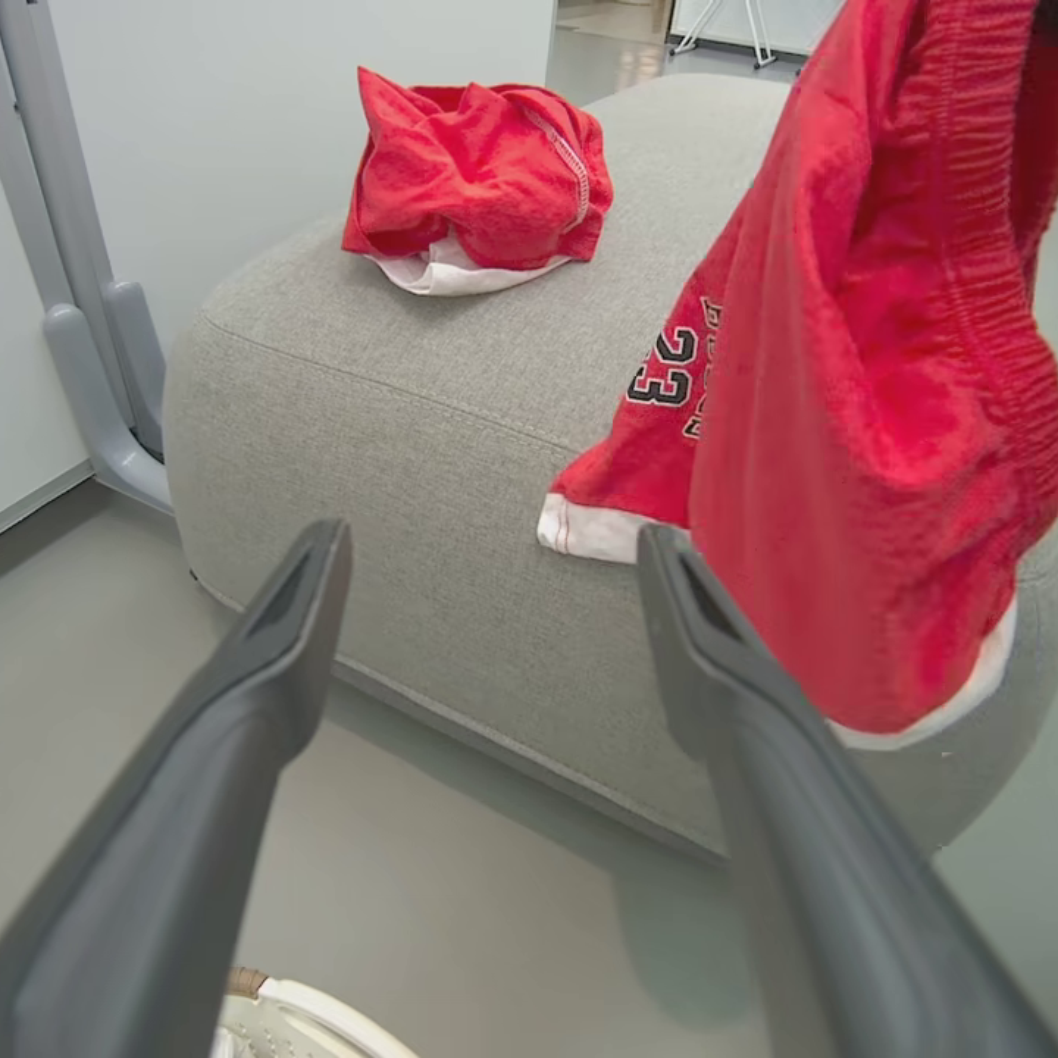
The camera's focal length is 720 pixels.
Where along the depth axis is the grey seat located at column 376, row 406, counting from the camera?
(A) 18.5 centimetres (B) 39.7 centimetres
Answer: B
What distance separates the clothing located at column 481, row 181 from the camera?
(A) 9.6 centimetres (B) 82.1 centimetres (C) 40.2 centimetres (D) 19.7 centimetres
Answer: C
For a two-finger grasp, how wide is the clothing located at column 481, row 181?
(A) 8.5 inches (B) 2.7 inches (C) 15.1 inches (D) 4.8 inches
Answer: D
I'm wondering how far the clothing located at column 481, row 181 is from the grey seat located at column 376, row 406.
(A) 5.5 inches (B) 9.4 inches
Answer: A
